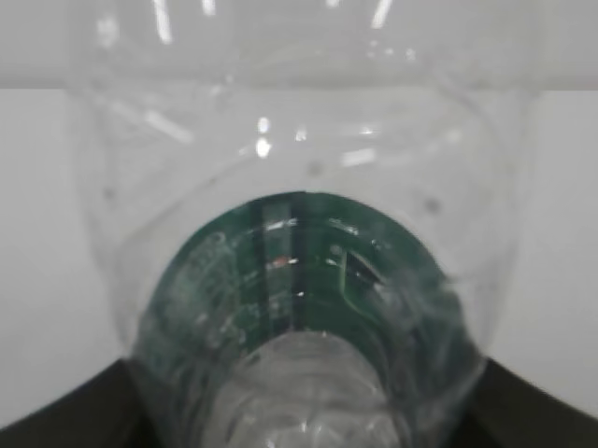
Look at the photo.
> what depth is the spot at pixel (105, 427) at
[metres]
0.063 metres
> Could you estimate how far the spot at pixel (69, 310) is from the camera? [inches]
7.3 inches
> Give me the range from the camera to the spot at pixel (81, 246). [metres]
0.217 metres
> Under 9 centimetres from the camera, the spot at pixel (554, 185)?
no
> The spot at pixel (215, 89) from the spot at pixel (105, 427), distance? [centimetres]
33.5 centimetres
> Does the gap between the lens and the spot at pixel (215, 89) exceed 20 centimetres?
yes
